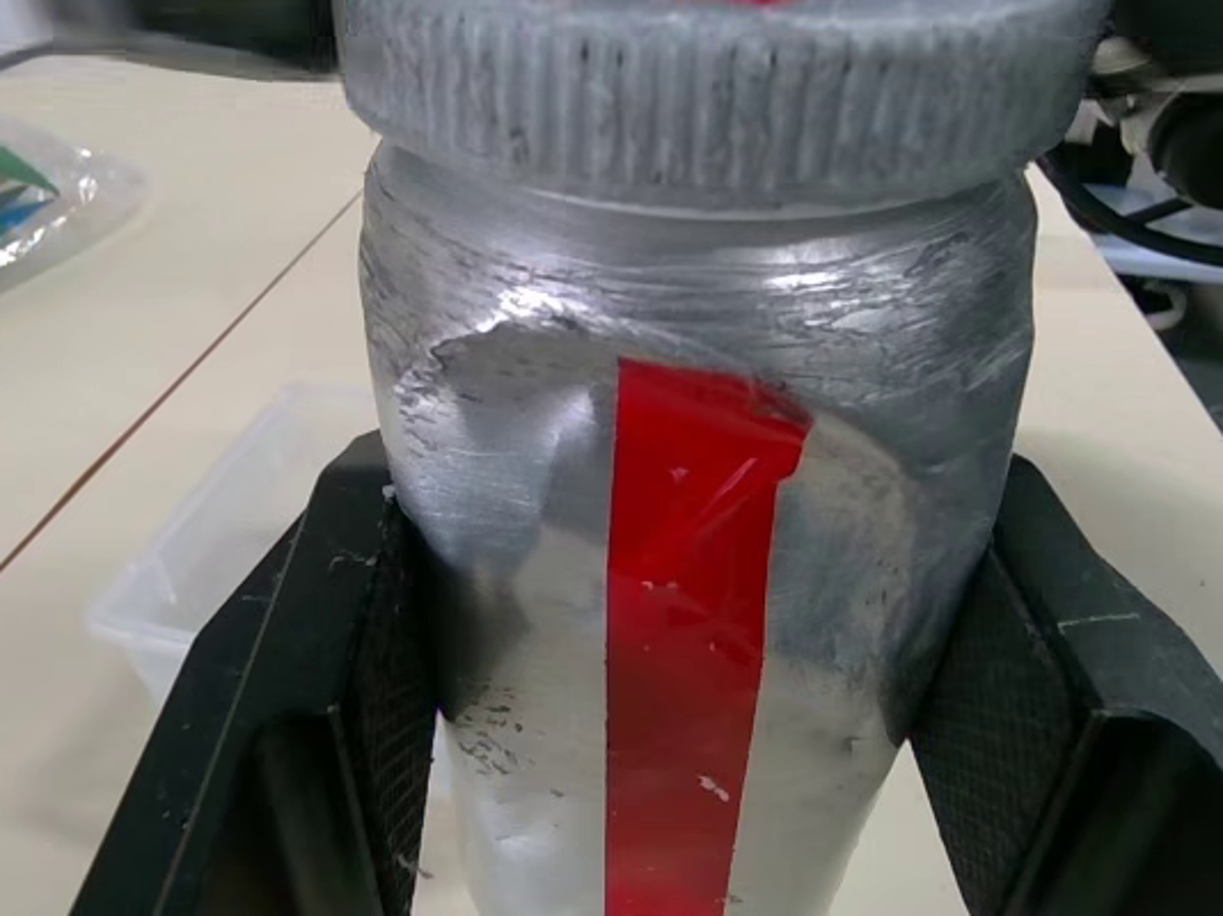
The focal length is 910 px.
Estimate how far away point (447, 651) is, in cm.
7.7
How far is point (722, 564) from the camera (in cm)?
6.0
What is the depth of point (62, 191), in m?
0.423
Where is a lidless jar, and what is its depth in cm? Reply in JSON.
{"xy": [699, 230], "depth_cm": 5.3}
